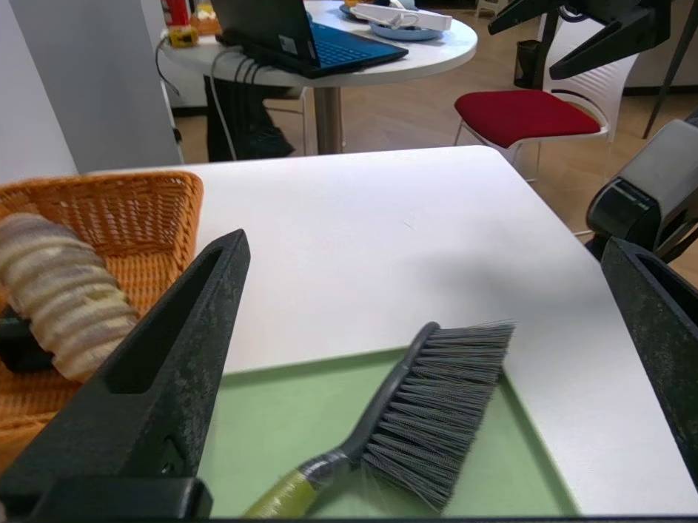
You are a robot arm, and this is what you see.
(1) Is the point at 160,45 farther from the camera than the point at 685,406? Answer yes or no.
Solution: yes
(2) distance the point at 160,45 and the point at 357,244
Solution: 846 millimeters
(3) Between the point at 632,309 and the point at 685,406, how far is it?
Solution: 26 millimeters
